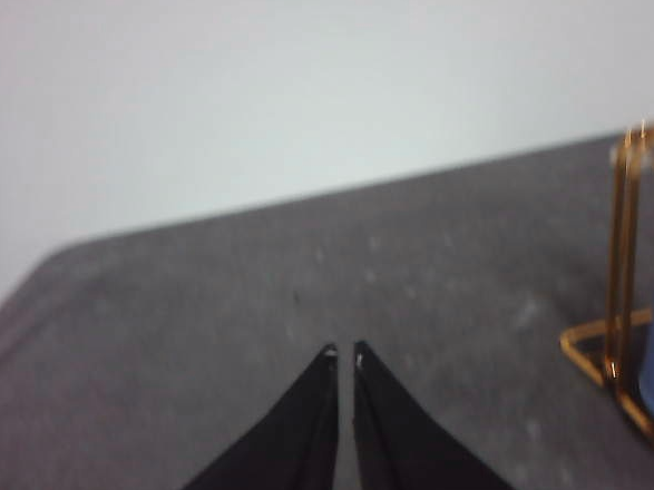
Q: Could you estimate how far the cupholder located at <627, 272> is from the camera?
A: 28.3 cm.
Q: Could you estimate how far the surface at <505, 43> is from the camera?
A: 68.4 cm.
Q: Could you estimate how far the surface at <23, 459> is from the camera?
A: 38.2 cm.
Q: Could you estimate how far the surface at <523, 433> is from the camera?
A: 31.5 cm.
Q: Could you estimate how far the surface at <11, 91> is from the camera?
A: 65.5 cm.
Q: Could you estimate how far the surface at <218, 378> is from the camera?
A: 42.1 cm.
Q: Using depth, how far is the cupholder located at <627, 272> from the surface at <523, 433>?
A: 11.8 cm.
Q: how far is the surface at <11, 91> from the surface at <23, 459> in real life
A: 47.9 cm.
